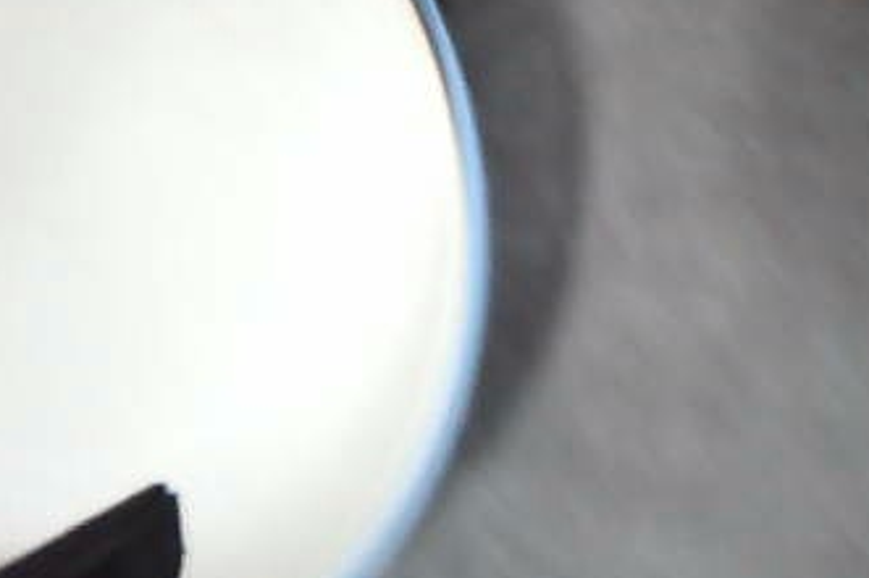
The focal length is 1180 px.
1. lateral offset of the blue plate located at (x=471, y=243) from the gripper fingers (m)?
left 0.023 metres
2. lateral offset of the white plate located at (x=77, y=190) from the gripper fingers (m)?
left 0.109 metres
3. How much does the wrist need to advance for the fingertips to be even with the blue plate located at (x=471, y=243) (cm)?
10.1 centimetres
